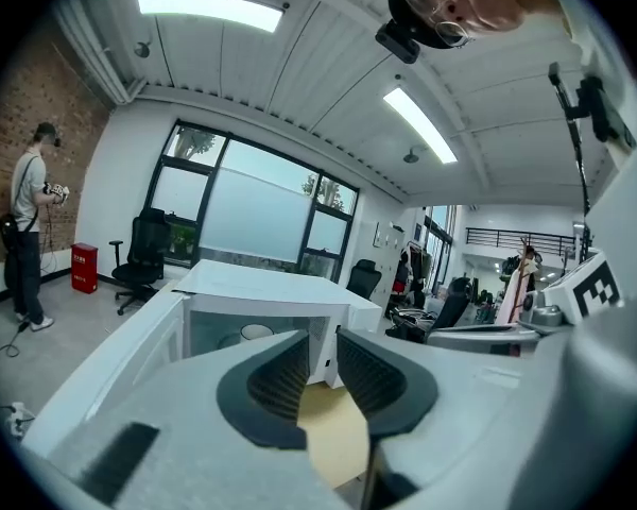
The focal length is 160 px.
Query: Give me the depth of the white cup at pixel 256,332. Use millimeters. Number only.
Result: 341
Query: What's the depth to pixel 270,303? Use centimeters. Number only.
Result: 27.0
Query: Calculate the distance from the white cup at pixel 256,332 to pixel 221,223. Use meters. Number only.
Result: 2.086
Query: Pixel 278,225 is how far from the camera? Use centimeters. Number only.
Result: 232.3
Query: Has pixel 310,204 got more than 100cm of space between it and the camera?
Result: Yep
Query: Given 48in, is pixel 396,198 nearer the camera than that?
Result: Nope
